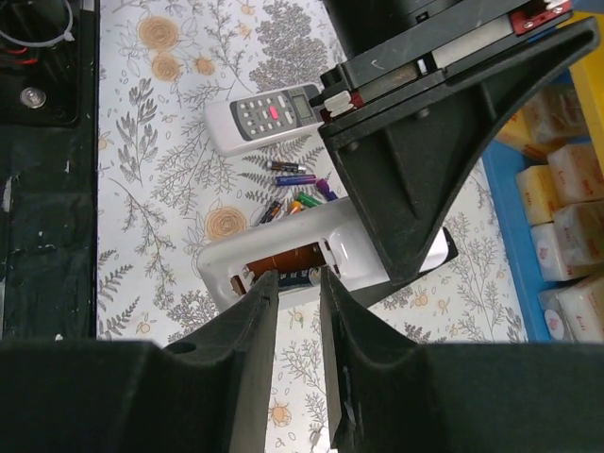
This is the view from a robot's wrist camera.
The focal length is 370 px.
<question>The spot at pixel (473, 51) — depth in inches? Format: JSON</question>
<answer>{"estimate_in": 5.2}</answer>
<question>quick check: the dark battery at (302, 277) or the spot at pixel (449, 41) closer to cam? Format: JSON</question>
<answer>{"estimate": "spot at pixel (449, 41)"}</answer>
<question>Please estimate how far the dark battery at (302, 277) lies from the grey-white button remote at (265, 117). Give it in inches. Format: JSON</question>
<answer>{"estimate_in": 9.1}</answer>
<question>Estimate the camera's range to the spot at pixel (502, 20). Give it in inches. Format: JSON</question>
<answer>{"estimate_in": 5.1}</answer>
